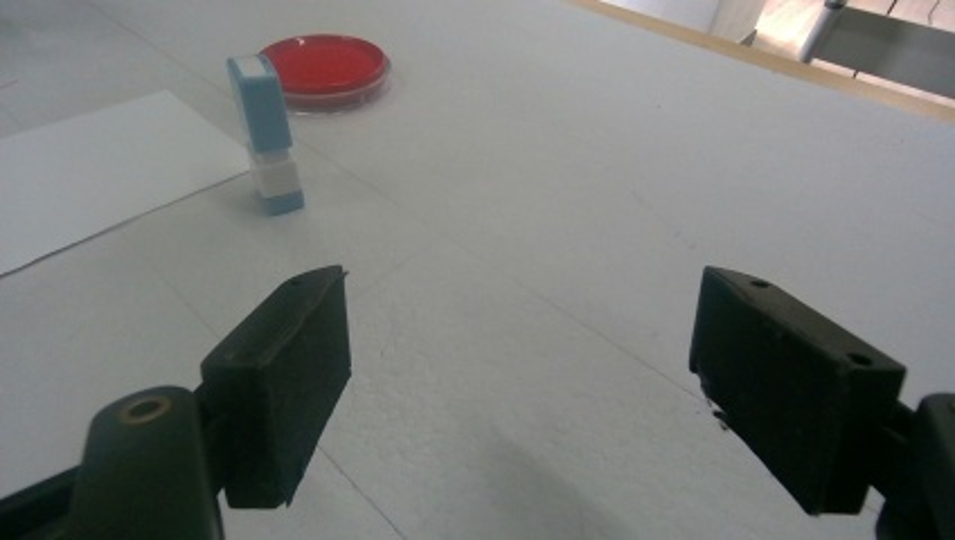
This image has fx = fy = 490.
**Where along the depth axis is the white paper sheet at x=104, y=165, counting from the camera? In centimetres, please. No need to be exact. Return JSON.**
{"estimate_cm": 23}

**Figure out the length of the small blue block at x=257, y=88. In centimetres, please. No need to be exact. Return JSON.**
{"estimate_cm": 3}

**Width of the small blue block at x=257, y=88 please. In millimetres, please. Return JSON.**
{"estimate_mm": 16}

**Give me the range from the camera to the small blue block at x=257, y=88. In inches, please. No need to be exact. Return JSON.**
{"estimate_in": 7}

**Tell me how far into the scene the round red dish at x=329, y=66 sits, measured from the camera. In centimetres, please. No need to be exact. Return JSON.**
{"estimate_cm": 29}

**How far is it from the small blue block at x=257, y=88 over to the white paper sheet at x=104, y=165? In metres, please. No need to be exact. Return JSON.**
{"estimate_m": 0.11}

